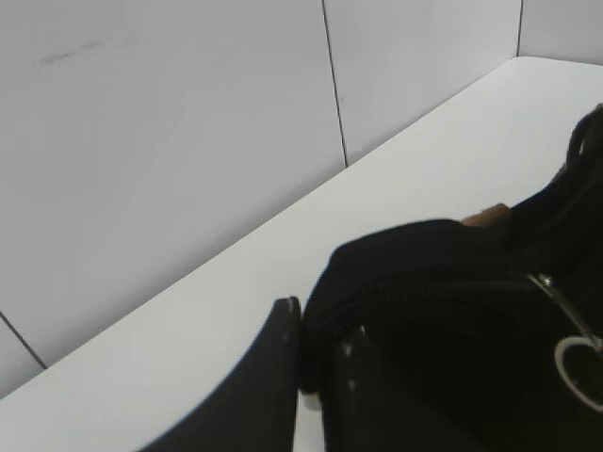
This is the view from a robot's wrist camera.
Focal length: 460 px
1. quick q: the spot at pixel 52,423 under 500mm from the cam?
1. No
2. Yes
2. Yes
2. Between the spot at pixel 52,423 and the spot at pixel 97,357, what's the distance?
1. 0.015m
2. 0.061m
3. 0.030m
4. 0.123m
2. 0.061m
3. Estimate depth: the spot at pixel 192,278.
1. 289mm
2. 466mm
2. 466mm
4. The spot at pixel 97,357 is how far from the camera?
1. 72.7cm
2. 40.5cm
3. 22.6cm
2. 40.5cm
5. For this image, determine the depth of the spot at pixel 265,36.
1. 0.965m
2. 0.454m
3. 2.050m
2. 0.454m
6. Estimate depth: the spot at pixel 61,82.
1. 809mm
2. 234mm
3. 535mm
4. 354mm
4. 354mm
